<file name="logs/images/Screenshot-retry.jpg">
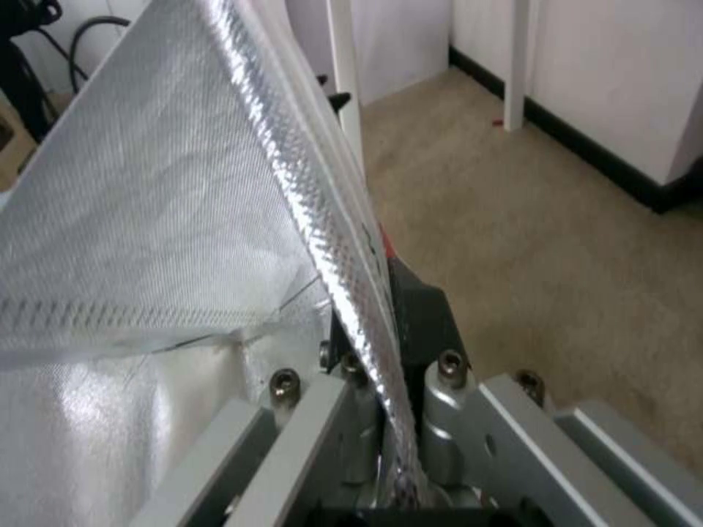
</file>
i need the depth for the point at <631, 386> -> 617 millimeters
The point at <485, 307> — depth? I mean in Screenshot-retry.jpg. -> 768 millimeters
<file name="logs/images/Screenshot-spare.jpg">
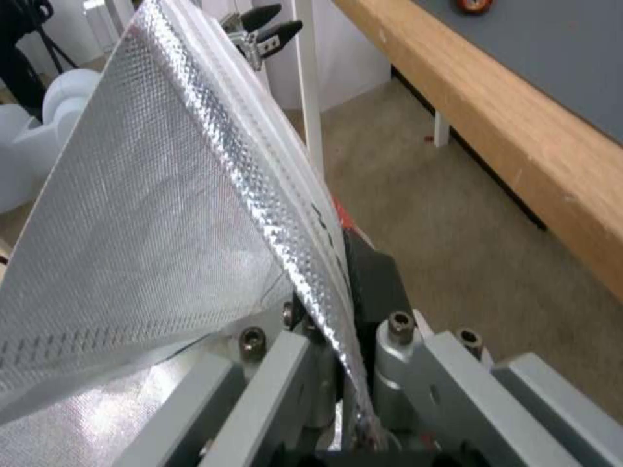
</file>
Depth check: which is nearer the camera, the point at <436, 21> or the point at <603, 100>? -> the point at <603, 100>
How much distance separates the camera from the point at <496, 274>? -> 954 millimeters
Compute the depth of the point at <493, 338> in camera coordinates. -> 856 millimeters
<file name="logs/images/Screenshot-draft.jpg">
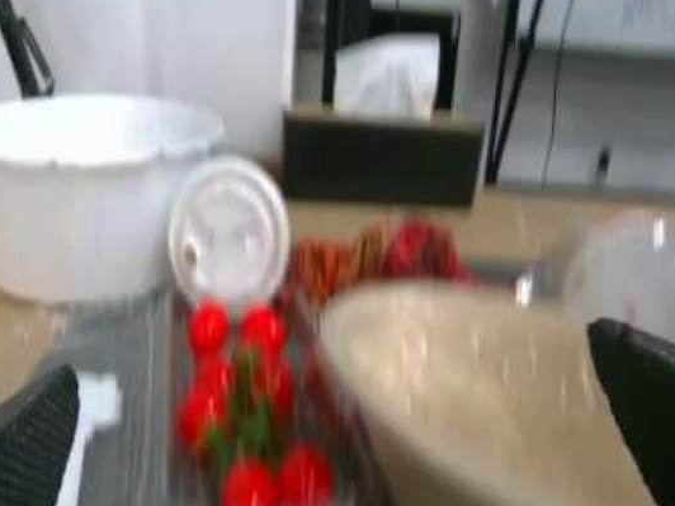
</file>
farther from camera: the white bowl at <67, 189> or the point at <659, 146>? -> the point at <659, 146>
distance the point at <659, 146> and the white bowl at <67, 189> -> 3109 millimeters
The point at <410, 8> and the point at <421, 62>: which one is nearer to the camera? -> the point at <421, 62>
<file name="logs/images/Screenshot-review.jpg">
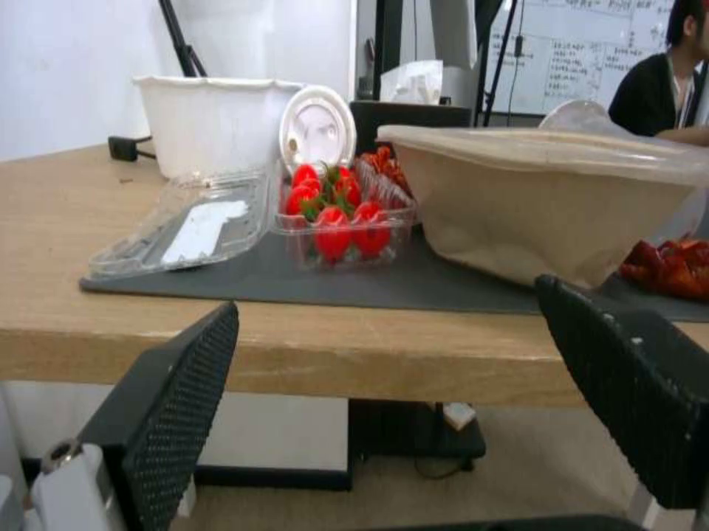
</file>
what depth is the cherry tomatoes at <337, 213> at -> 244 millimeters
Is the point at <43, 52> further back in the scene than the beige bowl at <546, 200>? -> yes
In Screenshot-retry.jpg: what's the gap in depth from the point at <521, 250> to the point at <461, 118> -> 381 millimeters
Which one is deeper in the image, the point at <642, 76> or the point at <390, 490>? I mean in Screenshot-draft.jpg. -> the point at <642, 76>
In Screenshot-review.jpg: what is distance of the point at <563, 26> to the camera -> 2297 millimeters
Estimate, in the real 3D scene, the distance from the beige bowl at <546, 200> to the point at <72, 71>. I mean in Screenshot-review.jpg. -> 941 millimeters
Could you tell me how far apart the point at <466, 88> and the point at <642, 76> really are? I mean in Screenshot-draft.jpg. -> 809 millimeters
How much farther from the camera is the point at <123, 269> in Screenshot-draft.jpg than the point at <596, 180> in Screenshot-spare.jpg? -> 310 millimeters
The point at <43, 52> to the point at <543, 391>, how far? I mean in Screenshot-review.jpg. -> 1004 millimeters
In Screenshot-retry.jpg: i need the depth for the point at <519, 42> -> 1003 millimeters
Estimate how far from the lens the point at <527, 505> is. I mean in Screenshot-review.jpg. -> 1037 millimeters
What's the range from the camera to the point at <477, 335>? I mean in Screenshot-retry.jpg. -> 729 millimeters
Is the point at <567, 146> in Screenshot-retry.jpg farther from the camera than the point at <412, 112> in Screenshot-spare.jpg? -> no
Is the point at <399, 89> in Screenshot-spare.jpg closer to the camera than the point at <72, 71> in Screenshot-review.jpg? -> no
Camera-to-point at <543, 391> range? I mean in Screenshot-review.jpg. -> 178 millimeters
